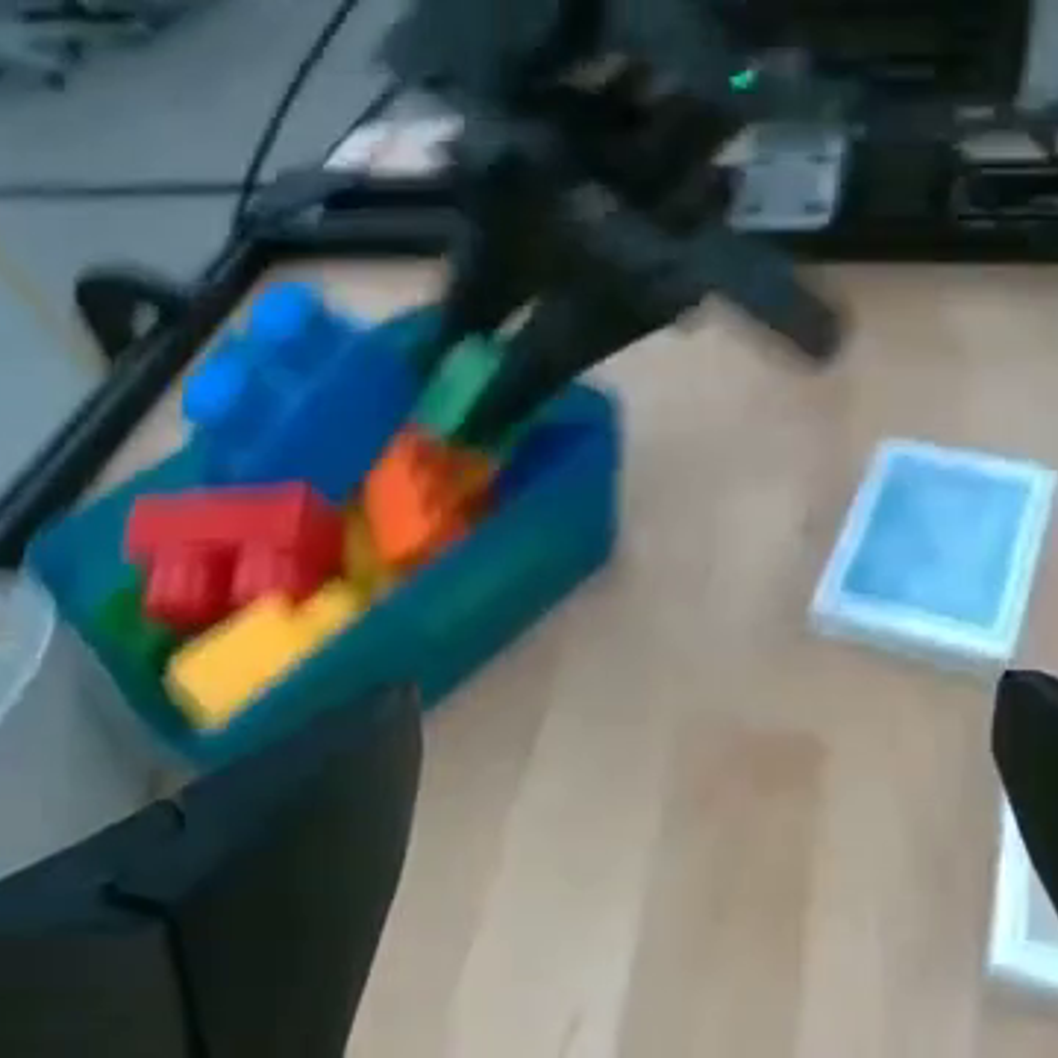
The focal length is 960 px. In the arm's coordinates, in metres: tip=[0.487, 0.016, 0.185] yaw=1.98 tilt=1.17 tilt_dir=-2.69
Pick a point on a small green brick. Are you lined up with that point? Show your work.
Small green brick: at (139, 636)
Going straight down, the gripper lands: below the image
Error right in the image ≈ -0.187 m
Error up in the image ≈ 0.145 m
Image right, in the arm's axes = (cos(yaw), sin(yaw)) = (cos(1.98), sin(1.98)) = (-0.398, 0.917)
Image up, in the arm's axes = (-sin(yaw), cos(yaw)) = (-0.917, -0.398)
Move = error right × image right + error up × image up = -0.187 × (-0.398, 0.917) + 0.145 × (-0.917, -0.398) = (-0.059, -0.229) m
Goal = tip + move = (0.487, 0.016) + (-0.059, -0.229) = (0.428, -0.213) m
Distance to move = √((-0.059)² + (-0.229)²) = 0.236 m
Lined up (within 0.02 m)? 0.236 ≥ 0.02, so no
